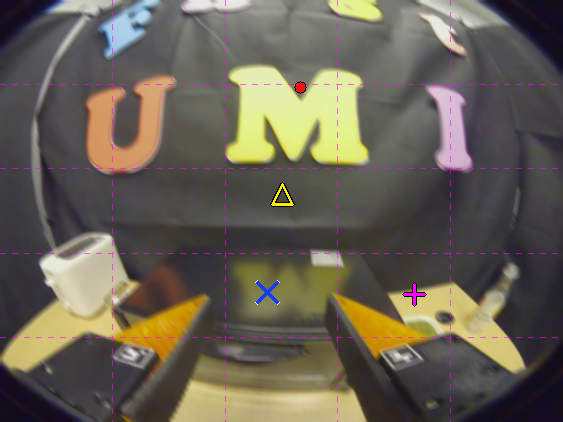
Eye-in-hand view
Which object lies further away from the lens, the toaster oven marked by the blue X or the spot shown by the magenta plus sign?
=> the spot shown by the magenta plus sign
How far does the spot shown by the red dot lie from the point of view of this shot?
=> Depth: 51.5 centimeters.
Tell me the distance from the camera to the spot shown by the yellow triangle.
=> It's about 56.7 centimeters away.
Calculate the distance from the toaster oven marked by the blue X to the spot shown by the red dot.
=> I get 55.5 centimeters.
